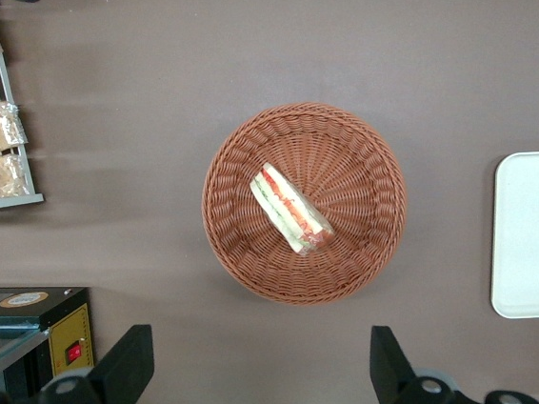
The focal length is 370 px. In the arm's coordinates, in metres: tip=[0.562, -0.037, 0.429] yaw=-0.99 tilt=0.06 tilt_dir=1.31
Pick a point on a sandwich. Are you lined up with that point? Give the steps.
Sandwich: at (289, 209)
Where the gripper would land: (291, 224)
Error right in the picture ≈ -0.002 m
Error up in the picture ≈ 0.018 m
Picture right, in the arm's axes = (cos(yaw), sin(yaw)) = (cos(-0.99), sin(-0.99)) = (0.549, -0.836)
Picture up, in the arm's axes = (-sin(yaw), cos(yaw)) = (0.836, 0.549)
Move = error right · picture right + error up · picture up = -0.002 · (0.549, -0.836) + 0.018 · (0.836, 0.549) = (0.014, 0.012) m
New position = tip + move = (0.562, -0.037) + (0.014, 0.012) = (0.576, -0.025) m
Distance to move = √(0.014² + 0.012²) = 0.018 m
Lined up (within 0.02 m)? 0.018 < 0.02, so yes
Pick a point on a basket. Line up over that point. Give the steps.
Basket: at (366, 247)
Where the gripper would land: (291, 224)
Error right in the picture ≈ 0.110 m
Error up in the picture ≈ -0.049 m
Picture right, in the arm's axes = (cos(yaw), sin(yaw)) = (cos(-0.99), sin(-0.99)) = (0.549, -0.836)
Picture up, in the arm's axes = (-sin(yaw), cos(yaw)) = (0.836, 0.549)
Move = error right · picture right + error up · picture up = 0.110 · (0.549, -0.836) + (-0.049) · (0.836, 0.549) = (0.019, -0.119) m
New position = tip + move = (0.562, -0.037) + (0.019, -0.119) = (0.581, -0.156) m
Distance to move = √(0.019² + (-0.119)²) = 0.121 m
Already lined up (within 0.02 m)? 0.121 ≥ 0.02, so no
